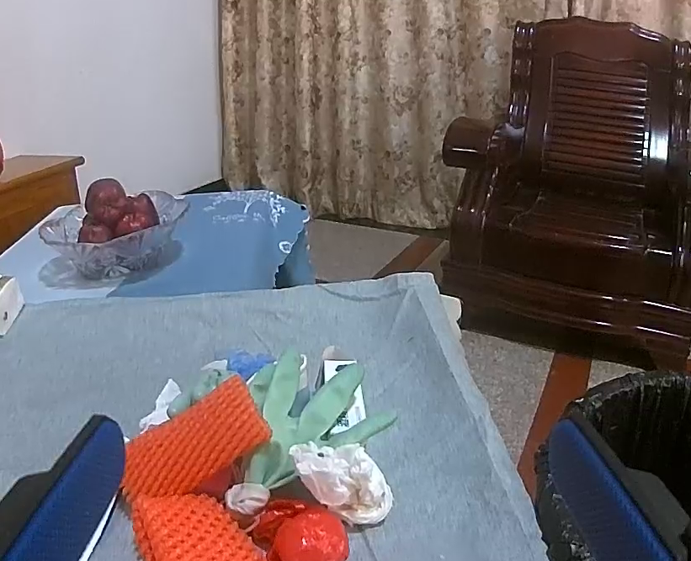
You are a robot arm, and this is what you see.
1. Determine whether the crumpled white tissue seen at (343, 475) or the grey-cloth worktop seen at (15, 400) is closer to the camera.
The crumpled white tissue.
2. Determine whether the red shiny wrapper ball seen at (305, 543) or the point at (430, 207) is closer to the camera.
The red shiny wrapper ball seen at (305, 543).
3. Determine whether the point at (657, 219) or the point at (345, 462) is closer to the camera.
The point at (345, 462).
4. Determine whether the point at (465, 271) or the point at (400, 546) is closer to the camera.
The point at (400, 546).
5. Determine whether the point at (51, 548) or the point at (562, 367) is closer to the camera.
The point at (51, 548).
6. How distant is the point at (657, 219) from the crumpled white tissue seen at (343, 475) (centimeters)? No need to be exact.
About 157cm.
